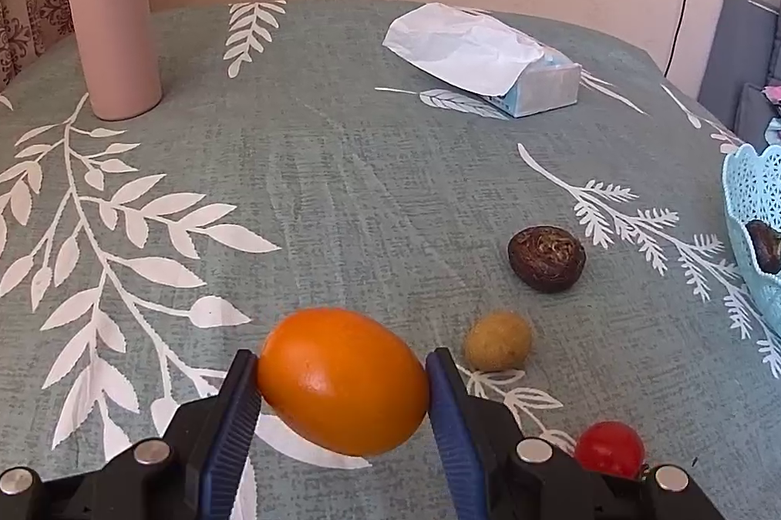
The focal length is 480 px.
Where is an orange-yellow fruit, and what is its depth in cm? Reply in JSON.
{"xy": [337, 376], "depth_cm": 10.2}
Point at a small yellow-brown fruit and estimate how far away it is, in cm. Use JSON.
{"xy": [499, 341], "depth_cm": 18.0}
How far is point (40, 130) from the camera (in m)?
0.322
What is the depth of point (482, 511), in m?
0.065
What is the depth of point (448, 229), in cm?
25.9
